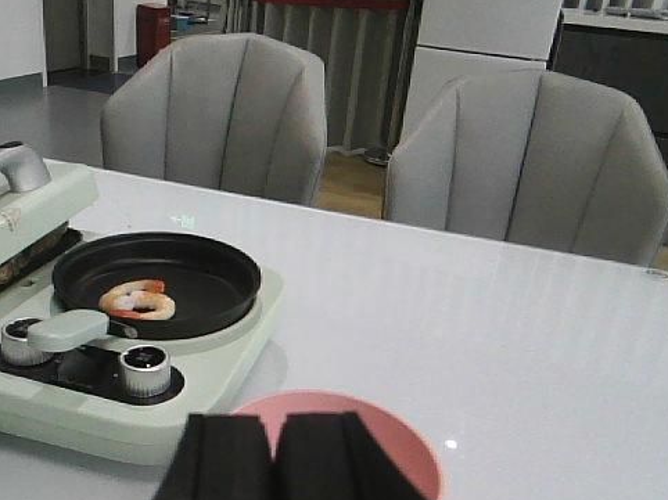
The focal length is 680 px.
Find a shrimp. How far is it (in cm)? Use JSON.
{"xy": [140, 299], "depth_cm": 52.7}
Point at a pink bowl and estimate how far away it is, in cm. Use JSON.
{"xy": [408, 449], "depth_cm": 43.7}
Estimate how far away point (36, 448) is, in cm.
46.2
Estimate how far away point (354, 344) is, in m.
0.619
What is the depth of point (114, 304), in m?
0.517
